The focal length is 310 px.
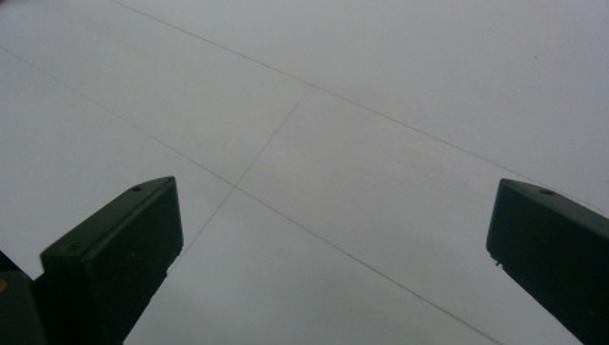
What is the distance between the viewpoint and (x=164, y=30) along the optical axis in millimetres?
268

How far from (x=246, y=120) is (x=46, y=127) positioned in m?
0.155

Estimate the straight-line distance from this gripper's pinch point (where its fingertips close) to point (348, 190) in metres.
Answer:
0.080

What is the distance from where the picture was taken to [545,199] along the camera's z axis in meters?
0.077

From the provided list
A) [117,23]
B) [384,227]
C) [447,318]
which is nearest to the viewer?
[447,318]

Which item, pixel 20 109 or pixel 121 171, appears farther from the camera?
pixel 20 109

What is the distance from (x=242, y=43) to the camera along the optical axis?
25.3cm

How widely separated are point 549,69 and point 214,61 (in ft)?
0.798

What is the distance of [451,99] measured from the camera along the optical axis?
0.211 m

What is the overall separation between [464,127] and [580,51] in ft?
0.354

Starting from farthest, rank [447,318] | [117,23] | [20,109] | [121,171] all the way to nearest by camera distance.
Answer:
[117,23] → [20,109] → [121,171] → [447,318]

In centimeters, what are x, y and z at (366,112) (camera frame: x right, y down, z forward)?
(4.3, -4.0, 21.3)

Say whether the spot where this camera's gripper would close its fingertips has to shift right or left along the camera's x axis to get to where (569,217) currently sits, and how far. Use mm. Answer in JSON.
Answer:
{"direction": "right", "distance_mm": 50}

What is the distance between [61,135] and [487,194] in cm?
29.4

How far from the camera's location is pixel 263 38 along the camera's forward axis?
25.3 cm

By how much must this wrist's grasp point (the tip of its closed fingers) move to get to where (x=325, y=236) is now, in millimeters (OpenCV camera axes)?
(3, 30, 67)

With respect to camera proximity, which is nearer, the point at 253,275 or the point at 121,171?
the point at 253,275

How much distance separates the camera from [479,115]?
203 mm

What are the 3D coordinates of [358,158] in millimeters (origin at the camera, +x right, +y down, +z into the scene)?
(35, -8, 199)

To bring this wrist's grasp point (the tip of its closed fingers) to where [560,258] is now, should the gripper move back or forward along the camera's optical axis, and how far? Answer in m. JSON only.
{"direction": "back", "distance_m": 0.042}

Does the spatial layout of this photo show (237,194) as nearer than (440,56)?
Yes

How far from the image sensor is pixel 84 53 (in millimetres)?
266

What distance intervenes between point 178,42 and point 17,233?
0.586 feet

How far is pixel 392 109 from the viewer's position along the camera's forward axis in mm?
212

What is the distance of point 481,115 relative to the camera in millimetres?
203

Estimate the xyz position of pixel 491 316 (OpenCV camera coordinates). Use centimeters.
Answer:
(9.3, 7.2, 15.4)

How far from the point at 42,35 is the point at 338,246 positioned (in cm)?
32.3
